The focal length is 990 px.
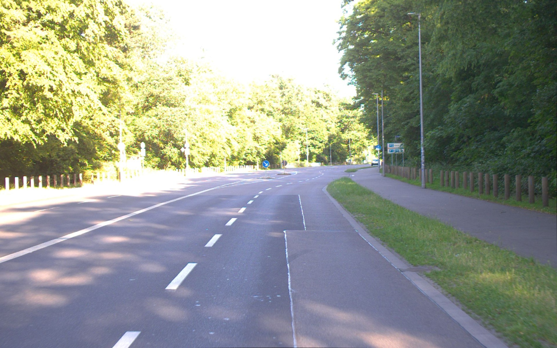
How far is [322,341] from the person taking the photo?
28.3 feet

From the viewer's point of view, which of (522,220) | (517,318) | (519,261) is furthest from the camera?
(522,220)

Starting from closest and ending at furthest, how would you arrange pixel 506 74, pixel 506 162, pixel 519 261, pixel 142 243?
pixel 519 261 < pixel 142 243 < pixel 506 162 < pixel 506 74

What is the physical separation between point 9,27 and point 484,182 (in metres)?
23.6

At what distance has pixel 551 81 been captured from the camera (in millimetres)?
30136

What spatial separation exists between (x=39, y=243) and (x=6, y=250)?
1531mm

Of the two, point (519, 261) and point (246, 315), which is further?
point (519, 261)

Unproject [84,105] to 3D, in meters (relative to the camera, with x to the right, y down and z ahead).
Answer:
(-9.93, -3.35, 51.47)

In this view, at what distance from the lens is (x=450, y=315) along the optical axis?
1024cm

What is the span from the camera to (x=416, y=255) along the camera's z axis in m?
16.0

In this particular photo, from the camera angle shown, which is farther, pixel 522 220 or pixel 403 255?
pixel 522 220

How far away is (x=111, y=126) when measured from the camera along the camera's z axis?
74.4 m

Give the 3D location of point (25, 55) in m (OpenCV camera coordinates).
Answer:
(-12.32, -5.60, 48.67)

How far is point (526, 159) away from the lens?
36.4 metres

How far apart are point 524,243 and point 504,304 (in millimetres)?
7573

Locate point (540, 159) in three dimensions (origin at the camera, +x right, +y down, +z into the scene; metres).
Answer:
(9.68, -0.41, 36.48)

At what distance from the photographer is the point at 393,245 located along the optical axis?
60.5 feet

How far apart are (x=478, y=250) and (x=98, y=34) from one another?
35220mm

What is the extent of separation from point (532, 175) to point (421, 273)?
22.9m

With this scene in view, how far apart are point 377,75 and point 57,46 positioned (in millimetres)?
23442

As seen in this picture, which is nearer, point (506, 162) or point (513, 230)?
point (513, 230)

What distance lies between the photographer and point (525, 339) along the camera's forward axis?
8711 millimetres

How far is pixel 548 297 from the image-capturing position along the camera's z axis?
422 inches
